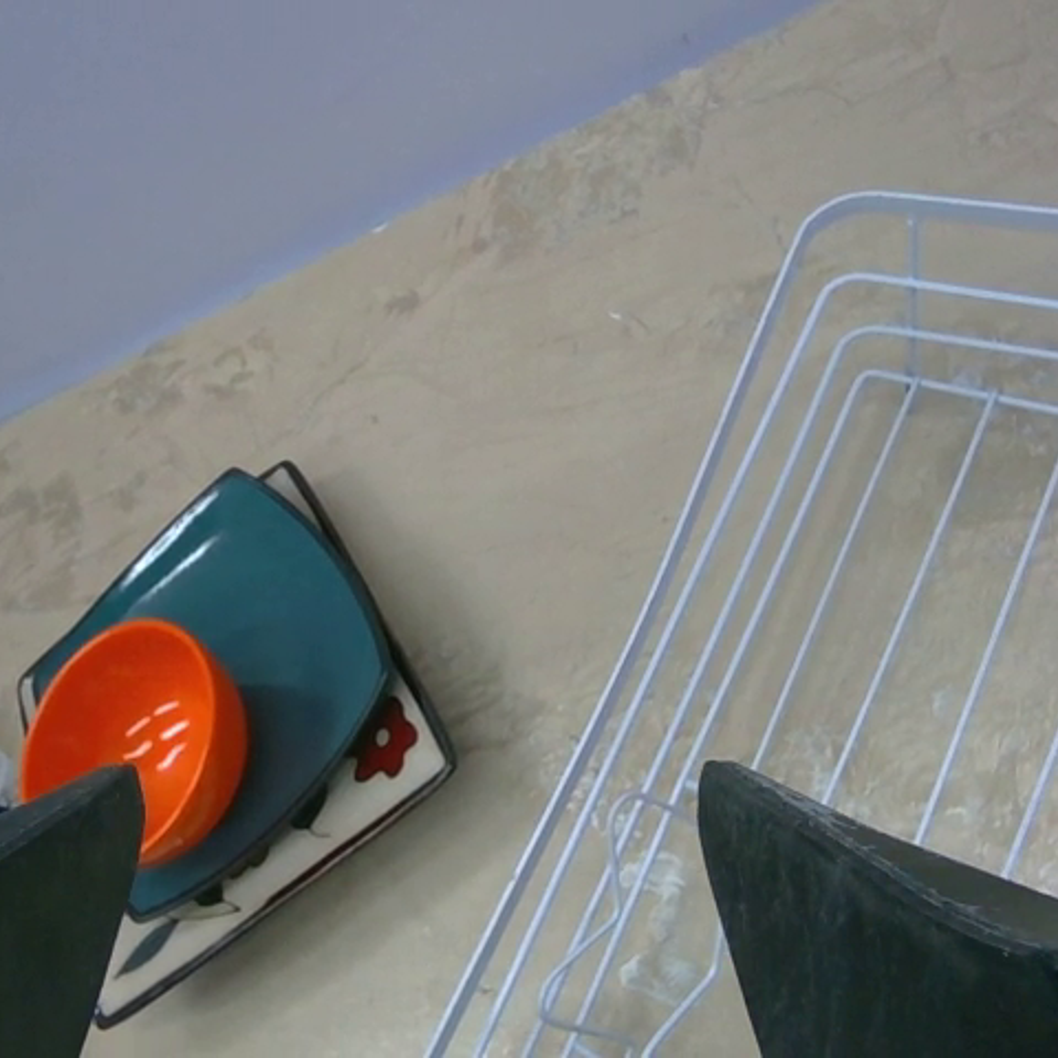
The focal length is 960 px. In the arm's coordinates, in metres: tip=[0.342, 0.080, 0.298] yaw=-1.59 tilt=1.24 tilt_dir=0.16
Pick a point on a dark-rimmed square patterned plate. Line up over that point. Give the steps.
Dark-rimmed square patterned plate: at (369, 783)
Where the gripper would land: (754, 919)
Gap right in the picture ≈ -0.148 m
Gap up in the picture ≈ 0.061 m
Picture right, in the arm's axes = (cos(yaw), sin(yaw)) = (cos(-1.59), sin(-1.59)) = (-0.019, -1.000)
Picture up, in the arm's axes = (-sin(yaw), cos(yaw)) = (1.000, -0.019)
Move = gap right × picture right + gap up × picture up = -0.148 × (-0.019, -1.000) + 0.061 × (1.000, -0.019) = (0.064, 0.147) m
Target = tip + move = (0.342, 0.080) + (0.064, 0.147) = (0.406, 0.227) m
Distance to move = √(0.064² + 0.147²) = 0.160 m
Lined up before moving (within 0.02 m)? 0.160 ≥ 0.02, so no
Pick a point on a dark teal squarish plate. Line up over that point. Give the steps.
Dark teal squarish plate: at (303, 618)
Where the gripper would land: (754, 919)
Gap right in the picture ≈ -0.178 m
Gap up in the picture ≈ 0.141 m
Picture right, in the arm's axes = (cos(yaw), sin(yaw)) = (cos(-1.59), sin(-1.59)) = (-0.019, -1.000)
Picture up, in the arm's axes = (-sin(yaw), cos(yaw)) = (1.000, -0.019)
Move = gap right × picture right + gap up × picture up = -0.178 × (-0.019, -1.000) + 0.141 × (1.000, -0.019) = (0.144, 0.175) m
Target = tip + move = (0.342, 0.080) + (0.144, 0.175) = (0.486, 0.255) m
Distance to move = √(0.144² + 0.175²) = 0.227 m
Lined up before moving (within 0.02 m)? 0.227 ≥ 0.02, so no
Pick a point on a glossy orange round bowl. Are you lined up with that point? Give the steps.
Glossy orange round bowl: at (133, 728)
Where the gripper would land: (754, 919)
Gap right in the picture ≈ -0.255 m
Gap up in the picture ≈ 0.091 m
Picture right, in the arm's axes = (cos(yaw), sin(yaw)) = (cos(-1.59), sin(-1.59)) = (-0.019, -1.000)
Picture up, in the arm's axes = (-sin(yaw), cos(yaw)) = (1.000, -0.019)
Move = gap right × picture right + gap up × picture up = -0.255 × (-0.019, -1.000) + 0.091 × (1.000, -0.019) = (0.096, 0.253) m
Target = tip + move = (0.342, 0.080) + (0.096, 0.253) = (0.438, 0.333) m
Distance to move = √(0.096² + 0.253²) = 0.271 m
Lined up (within 0.02 m)? 0.271 ≥ 0.02, so no
